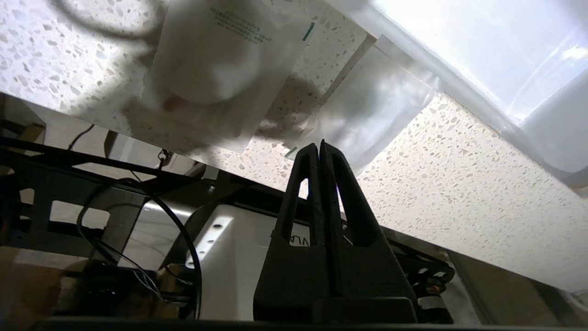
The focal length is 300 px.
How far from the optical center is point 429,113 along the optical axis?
20.4 centimetres

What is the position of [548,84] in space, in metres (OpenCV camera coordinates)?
(0.264, -0.088, 0.309)

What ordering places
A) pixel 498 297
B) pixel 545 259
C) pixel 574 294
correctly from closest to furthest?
pixel 545 259
pixel 574 294
pixel 498 297

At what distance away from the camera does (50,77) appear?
15.6cm

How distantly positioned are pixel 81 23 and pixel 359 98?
0.472 ft

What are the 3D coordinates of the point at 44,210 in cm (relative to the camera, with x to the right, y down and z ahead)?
(-26.2, 4.4, 31.4)

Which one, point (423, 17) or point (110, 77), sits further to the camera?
point (423, 17)

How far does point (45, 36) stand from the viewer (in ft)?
0.467

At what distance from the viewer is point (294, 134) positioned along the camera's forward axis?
201mm

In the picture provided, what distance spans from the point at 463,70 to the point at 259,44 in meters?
0.225

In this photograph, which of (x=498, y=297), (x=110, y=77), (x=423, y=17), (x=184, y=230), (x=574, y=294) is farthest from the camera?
(x=498, y=297)

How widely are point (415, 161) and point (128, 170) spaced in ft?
0.966

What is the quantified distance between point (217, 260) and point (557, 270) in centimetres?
48.7

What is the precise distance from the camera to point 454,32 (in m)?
0.253

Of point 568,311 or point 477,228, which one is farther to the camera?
point 568,311

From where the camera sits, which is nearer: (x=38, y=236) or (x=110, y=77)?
(x=110, y=77)

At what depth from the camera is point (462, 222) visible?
30.6cm

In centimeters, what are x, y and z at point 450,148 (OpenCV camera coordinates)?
(12.0, -1.6, 22.9)

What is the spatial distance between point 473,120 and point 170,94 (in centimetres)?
20.2

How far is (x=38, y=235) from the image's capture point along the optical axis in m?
0.337

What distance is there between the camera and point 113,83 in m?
0.162

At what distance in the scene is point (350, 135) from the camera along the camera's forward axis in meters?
0.190

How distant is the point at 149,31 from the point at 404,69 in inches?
5.30
